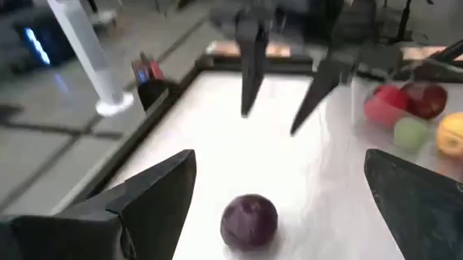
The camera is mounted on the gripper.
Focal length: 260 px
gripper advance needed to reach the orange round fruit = 21.5 cm.
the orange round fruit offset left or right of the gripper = Right by 25.5 cm.
